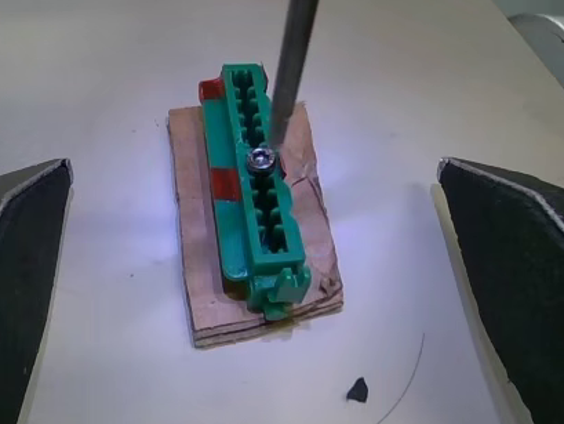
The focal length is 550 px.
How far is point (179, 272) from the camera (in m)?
0.095
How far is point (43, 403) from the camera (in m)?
0.081
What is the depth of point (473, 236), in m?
0.090
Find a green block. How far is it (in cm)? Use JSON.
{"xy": [258, 232], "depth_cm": 8.5}
